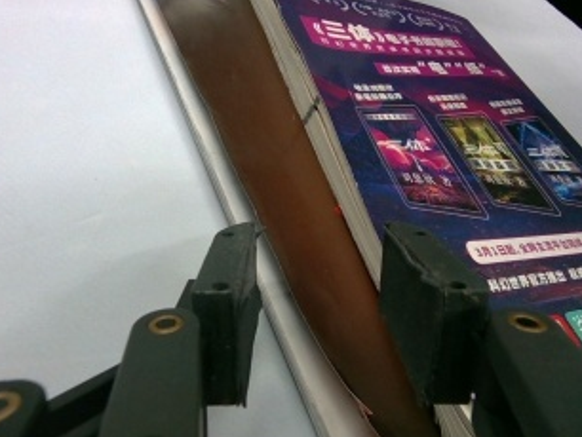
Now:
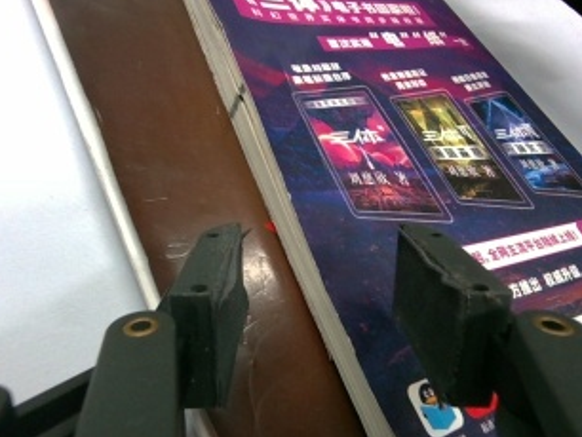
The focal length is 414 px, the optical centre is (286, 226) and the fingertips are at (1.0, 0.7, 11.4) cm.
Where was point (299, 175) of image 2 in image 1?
[363, 170]
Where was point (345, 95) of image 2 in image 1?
[398, 111]
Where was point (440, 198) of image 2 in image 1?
[478, 199]
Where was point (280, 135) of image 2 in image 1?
[347, 138]
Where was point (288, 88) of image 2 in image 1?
[351, 102]
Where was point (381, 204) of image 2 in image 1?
[428, 199]
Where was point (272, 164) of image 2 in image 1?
[342, 160]
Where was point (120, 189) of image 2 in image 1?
[222, 170]
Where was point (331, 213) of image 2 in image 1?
[389, 202]
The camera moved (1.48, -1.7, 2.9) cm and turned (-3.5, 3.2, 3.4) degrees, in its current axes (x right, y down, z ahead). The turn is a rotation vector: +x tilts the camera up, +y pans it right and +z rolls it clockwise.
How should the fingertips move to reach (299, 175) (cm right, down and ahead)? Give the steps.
In image 1: (363, 170)
Lens distortion: small
Without the rotation = (363, 170) rotated by (3.5, -3.2, -3.4) degrees = (336, 141)
Disparity in x = 336 - 299 = 37 px
Pixels from centre = 336 - 286 = 50 px
Depth = (focal length · move right - pixels from centre · move ahead) / disparity = (414 · 1.48 - 50 · 2.9) / 37 = (612.72 - 145) / 37 = 467.72 / 37 = 12.6 cm
Right of the camera = (x - centre x) · depth / focal length = (299 - 286) · 12.6 / 414 = 0.4 cm
Down from the camera = (y - centre y) · depth / focal length = (175 - 226) · 12.6 / 414 = -1.6 cm
Offset = (right, down, depth) - fingertips = (0.4, -1.6, 12.6) - (1.0, 0.7, 11.4) = (-0.6, -2.3, 1.2) cm
If I closed now, would that point be between the fingertips? no
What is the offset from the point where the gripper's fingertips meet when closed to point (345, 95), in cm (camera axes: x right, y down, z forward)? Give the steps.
In image 1: (398, 111)
Lens distortion: small
Without the rotation = (398, 111) rotated by (3.5, -3.2, -3.4) degrees = (368, 79)
Disparity in x = 368 - 345 = 23 px
Pixels from centre = 368 - 286 = 82 px
Depth = (focal length · move right - pixels from centre · move ahead) / disparity = (414 · 1.48 - 82 · 2.9) / 23 = (612.72 - 237.8) / 23 = 374.92 / 23 = 16.3 cm
Right of the camera = (x - centre x) · depth / focal length = (345 - 286) · 16.3 / 414 = 2.3 cm
Down from the camera = (y - centre y) · depth / focal length = (95 - 226) · 16.3 / 414 = -5.2 cm
Offset = (right, down, depth) - fingertips = (2.3, -5.2, 16.3) - (1.0, 0.7, 11.4) = (1.3, -5.9, 4.9) cm
If I closed now, would that point be between the fingertips? no
